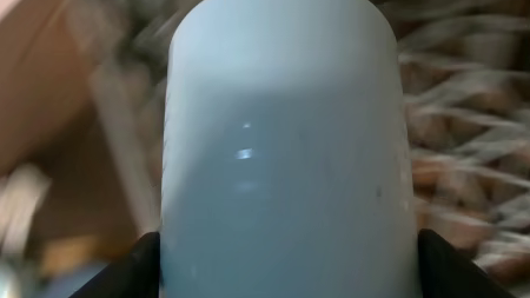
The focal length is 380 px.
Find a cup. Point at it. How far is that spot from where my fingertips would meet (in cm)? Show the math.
Where the fingertips would meet: at (294, 264), depth ≈ 9.5 cm
Cup: at (289, 138), depth ≈ 7.6 cm
Ahead = object depth − fingertip depth = 7.6 − 9.5 = -1.9 cm
Right of the fingertips ≈ -0.1 cm
Down from the fingertips ≈ -3.2 cm
Total distance = √(ahead² + right² + down²) = √((-1.9)² + (-0.1)² + (-3.2)²) = 3.7 cm
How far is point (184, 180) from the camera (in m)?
0.08
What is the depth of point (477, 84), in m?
0.28
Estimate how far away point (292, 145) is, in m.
0.07
